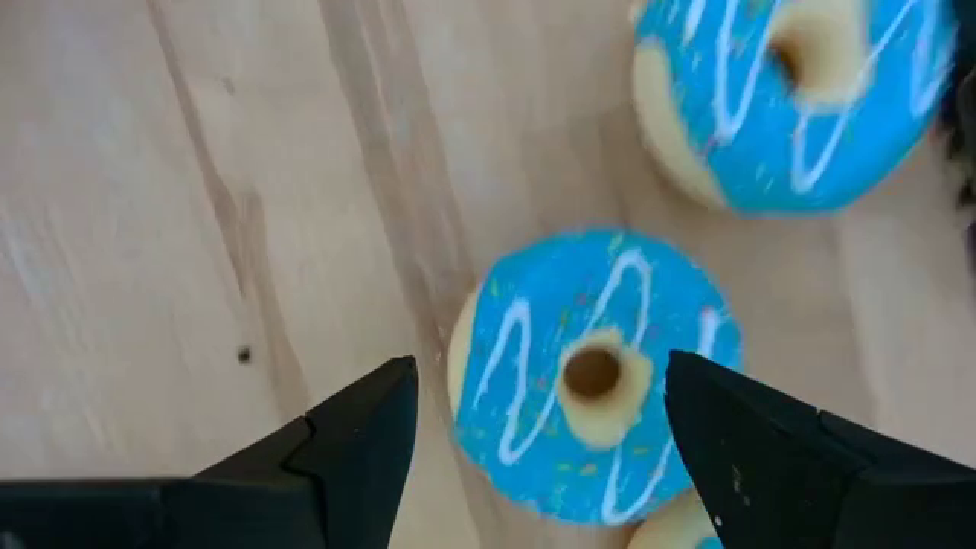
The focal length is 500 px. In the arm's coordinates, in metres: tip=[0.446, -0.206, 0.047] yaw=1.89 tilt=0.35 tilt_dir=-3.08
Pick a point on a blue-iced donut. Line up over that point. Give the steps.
Blue-iced donut: pixel (590, 383)
Spot straight below the gripper: (525, 353)
Error right in the picture ≈ 0.020 m
Error up in the picture ≈ -0.011 m
Picture right, in the arm's axes = (cos(yaw), sin(yaw)) = (cos(1.89), sin(1.89)) = (-0.314, 0.949)
Picture up, in the arm's axes = (-sin(yaw), cos(yaw)) = (-0.949, -0.314)
Move = error right * picture right + error up * picture up = 0.020 * (-0.314, 0.949) + (-0.011) * (-0.949, -0.314) = (0.004, 0.022) m
Target = tip + move = (0.446, -0.206) + (0.004, 0.022) = (0.450, -0.184) m
Length of the move = sqrt(0.004^2 + 0.022^2) = 0.022 m
Lined up already (within 0.02 m)? 0.022 >= 0.02, so no
